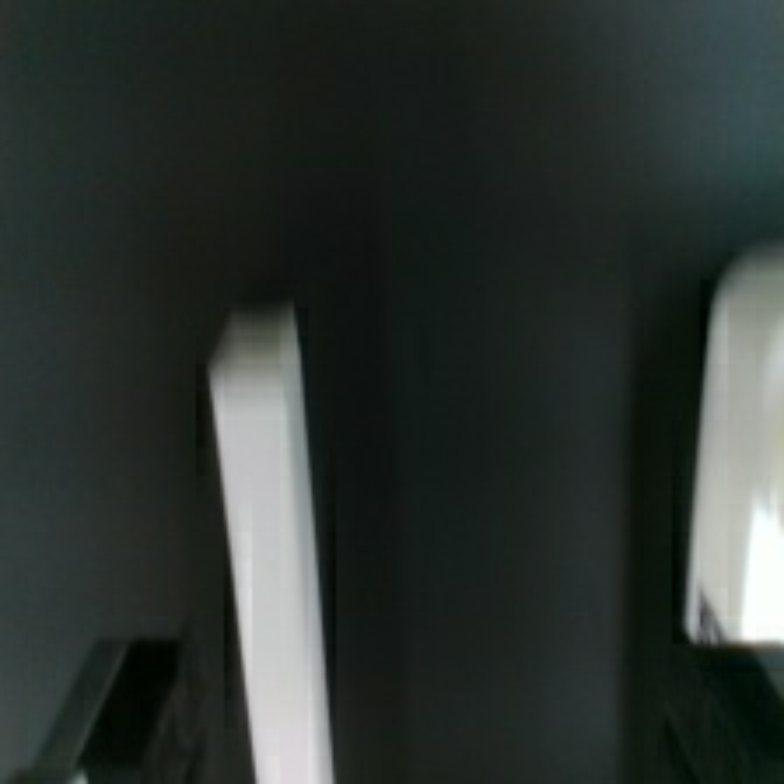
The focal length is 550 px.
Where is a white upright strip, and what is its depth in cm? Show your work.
Position in the image: (264, 526)
Edge pixels: (230, 550), (317, 543)
Apparent span = sqrt((317 - 230)**2 + (550 - 543)**2) = 87 px
Physical span ~ 3.0 cm
Depth = focal length * physical span / apparent span = 550 * 3.0 / 87 = 19.0 cm
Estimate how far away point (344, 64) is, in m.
0.175
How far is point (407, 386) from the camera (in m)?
0.193
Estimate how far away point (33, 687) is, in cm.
20.5
